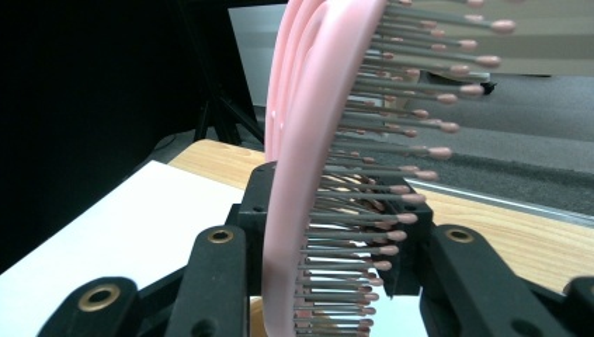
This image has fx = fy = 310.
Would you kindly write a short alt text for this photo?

A pink hairbrush with grey bristles is held upright close to the camera, above a wooden table with a white sheet on it.

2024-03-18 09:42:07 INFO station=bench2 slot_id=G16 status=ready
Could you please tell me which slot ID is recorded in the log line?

G16

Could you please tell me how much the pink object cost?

I'm afraid the photo can't show what it cost, so I can't tell.

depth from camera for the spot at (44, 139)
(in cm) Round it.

approx. 107 cm

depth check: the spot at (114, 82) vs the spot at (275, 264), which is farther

the spot at (114, 82)

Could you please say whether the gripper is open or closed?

It looks at least partly open, as its black fingers are apart on either side of the object between them.

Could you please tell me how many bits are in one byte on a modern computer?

Eight bits

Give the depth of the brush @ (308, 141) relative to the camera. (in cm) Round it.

approx. 6 cm

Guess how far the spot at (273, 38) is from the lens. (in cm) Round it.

approx. 139 cm

